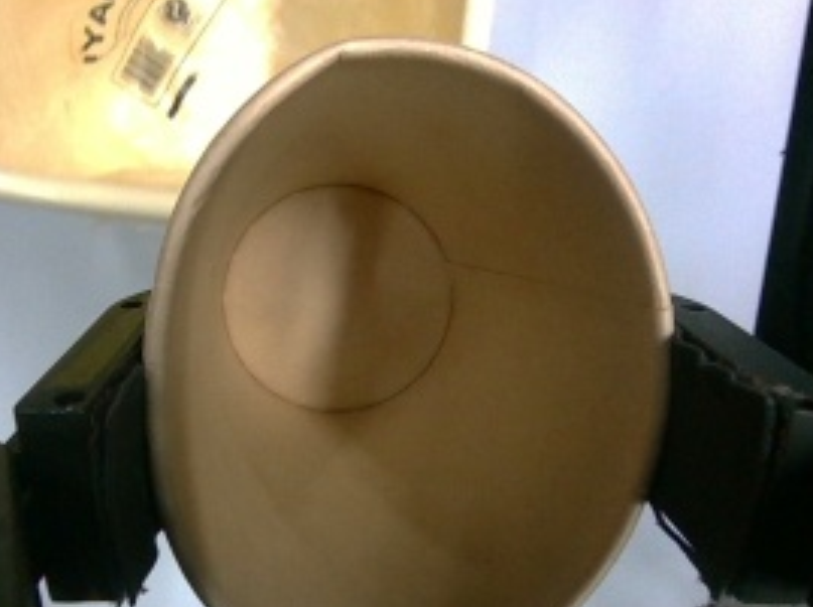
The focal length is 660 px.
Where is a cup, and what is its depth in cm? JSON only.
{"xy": [412, 354], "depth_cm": 14.8}
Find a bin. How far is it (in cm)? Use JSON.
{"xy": [155, 73], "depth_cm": 28.0}
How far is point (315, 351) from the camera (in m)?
0.149
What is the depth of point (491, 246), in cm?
11.7
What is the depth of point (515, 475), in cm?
10.1
